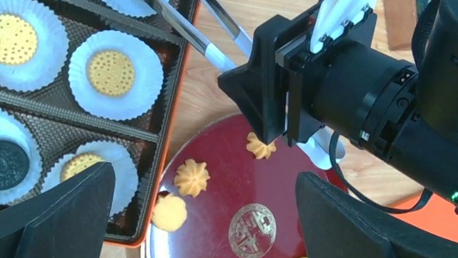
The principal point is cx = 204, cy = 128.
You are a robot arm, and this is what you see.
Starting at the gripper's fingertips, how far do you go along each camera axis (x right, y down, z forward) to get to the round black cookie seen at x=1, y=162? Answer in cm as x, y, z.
(-18.3, 1.2, 18.4)
